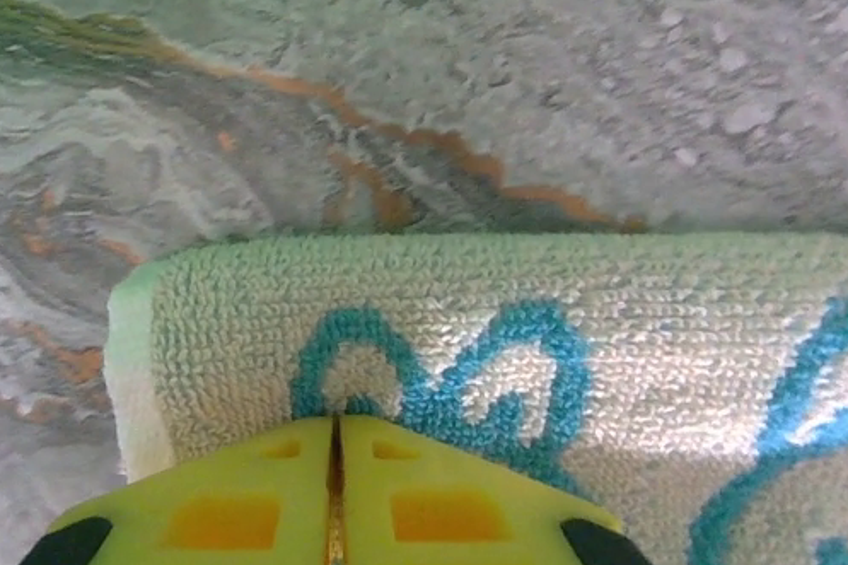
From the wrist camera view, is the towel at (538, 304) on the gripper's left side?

No.

